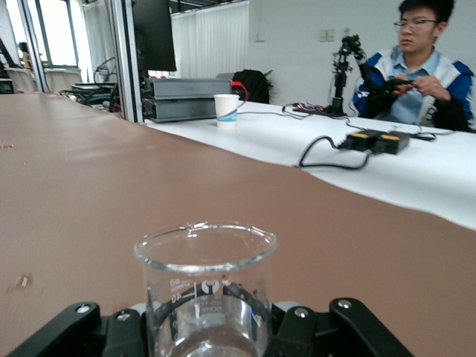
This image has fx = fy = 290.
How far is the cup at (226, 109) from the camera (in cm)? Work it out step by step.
Real size ≈ 8.7 cm
Opposite edges: (226, 94), (226, 127)
Size in pixels = 127 - 94 = 33 px
Distance from the camera = focal length * real size / size in pixels = 290 * 8.7 / 33 = 76.5 cm
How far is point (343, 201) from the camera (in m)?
0.34
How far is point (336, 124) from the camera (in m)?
0.87
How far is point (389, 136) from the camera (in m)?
0.59
